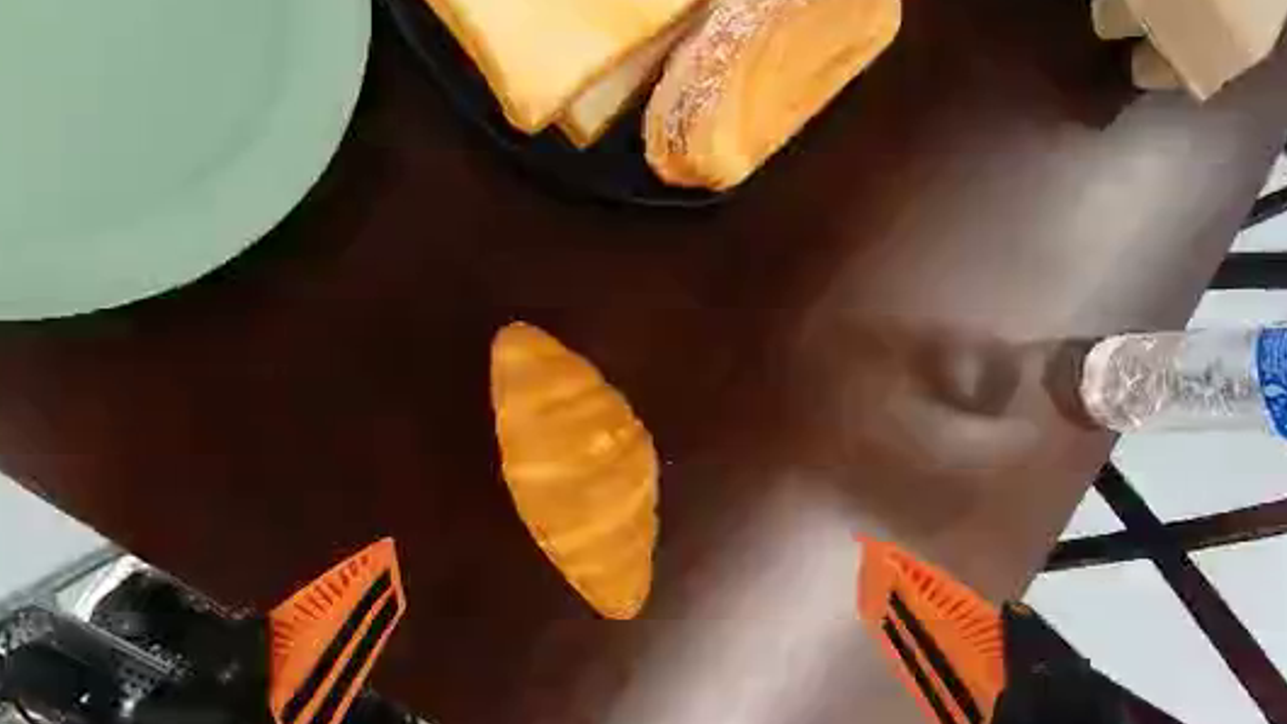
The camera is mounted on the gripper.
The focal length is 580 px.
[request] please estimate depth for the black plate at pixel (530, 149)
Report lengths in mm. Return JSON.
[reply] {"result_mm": 261}
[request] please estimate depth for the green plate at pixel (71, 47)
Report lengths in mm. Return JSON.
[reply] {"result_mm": 216}
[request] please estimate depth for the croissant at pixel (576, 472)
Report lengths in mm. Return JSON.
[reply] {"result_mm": 242}
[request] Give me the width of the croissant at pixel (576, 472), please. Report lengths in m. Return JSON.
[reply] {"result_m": 0.066}
